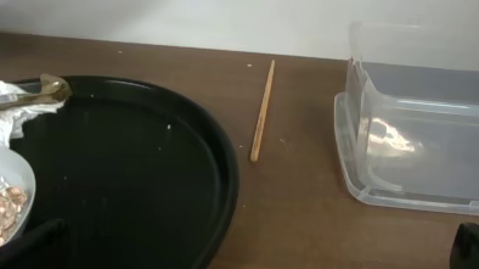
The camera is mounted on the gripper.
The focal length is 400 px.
> In the left-right direction, how far is the round black tray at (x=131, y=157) from the fingers? Tell me briefly.
That's 0.128 meters to the left.
> how far do I still have to push forward to be even with the round black tray
Tell me briefly.
0.252 meters.
> What distance separates the wooden chopstick from the camera? Tell me briefly.
I'd say 0.538 meters.
> Estimate how far the wooden chopstick sits to the left or right of the gripper tips. Tell me briefly.
Looks like 0.007 meters to the right.
